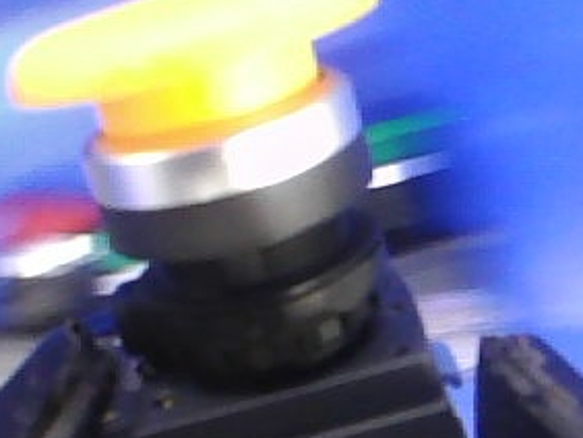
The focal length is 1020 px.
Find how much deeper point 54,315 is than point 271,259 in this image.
Approximately 17.2 cm
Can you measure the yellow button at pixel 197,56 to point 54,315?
Approximately 19.3 cm
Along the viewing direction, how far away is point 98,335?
Approximately 11.5 cm
